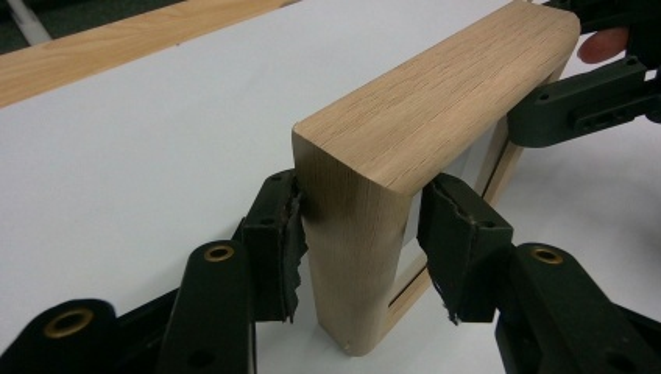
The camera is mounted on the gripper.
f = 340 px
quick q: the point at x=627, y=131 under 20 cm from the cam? No
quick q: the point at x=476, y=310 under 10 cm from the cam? Yes
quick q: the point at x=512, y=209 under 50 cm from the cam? Yes
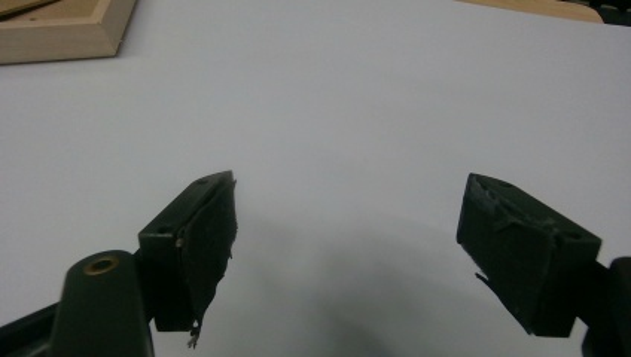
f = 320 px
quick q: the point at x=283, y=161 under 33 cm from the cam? Yes
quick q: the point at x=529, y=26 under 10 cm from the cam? No
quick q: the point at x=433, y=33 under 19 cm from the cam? No
